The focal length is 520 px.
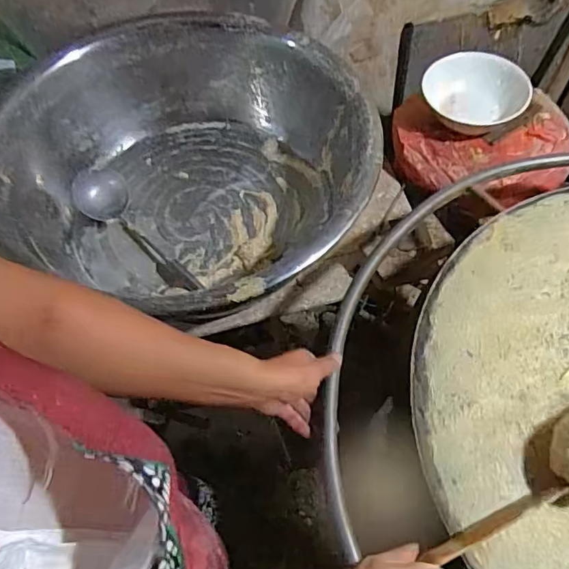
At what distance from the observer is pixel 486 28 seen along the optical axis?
3.713ft

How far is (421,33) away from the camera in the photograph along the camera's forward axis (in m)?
1.131

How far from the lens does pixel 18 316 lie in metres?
0.408

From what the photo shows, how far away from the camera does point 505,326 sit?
578 mm

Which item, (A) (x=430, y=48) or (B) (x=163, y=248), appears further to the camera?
(A) (x=430, y=48)

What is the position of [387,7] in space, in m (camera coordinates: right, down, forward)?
(0.209, -0.552, 1.079)

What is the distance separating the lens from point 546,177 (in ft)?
2.839

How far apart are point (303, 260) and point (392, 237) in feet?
0.449

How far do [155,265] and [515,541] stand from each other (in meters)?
0.680

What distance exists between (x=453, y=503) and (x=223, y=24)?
0.889 metres

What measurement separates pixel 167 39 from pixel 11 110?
0.980 ft

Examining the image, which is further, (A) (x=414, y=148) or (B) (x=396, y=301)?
(B) (x=396, y=301)

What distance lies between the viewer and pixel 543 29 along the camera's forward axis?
1185 mm

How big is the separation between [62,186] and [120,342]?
1.919 ft

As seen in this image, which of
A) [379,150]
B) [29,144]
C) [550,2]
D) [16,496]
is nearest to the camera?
[16,496]

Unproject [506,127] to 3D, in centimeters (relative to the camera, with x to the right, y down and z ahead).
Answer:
(40.8, -28.5, 94.9)

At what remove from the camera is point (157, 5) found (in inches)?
37.77

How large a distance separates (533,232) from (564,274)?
0.226 ft

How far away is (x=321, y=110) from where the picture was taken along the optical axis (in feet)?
3.207

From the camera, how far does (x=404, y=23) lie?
1115mm

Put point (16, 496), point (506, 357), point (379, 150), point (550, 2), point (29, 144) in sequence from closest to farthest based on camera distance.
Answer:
1. point (16, 496)
2. point (506, 357)
3. point (379, 150)
4. point (29, 144)
5. point (550, 2)

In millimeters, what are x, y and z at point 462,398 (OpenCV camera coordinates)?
(190, 123, 531)

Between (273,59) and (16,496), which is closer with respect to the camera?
(16,496)
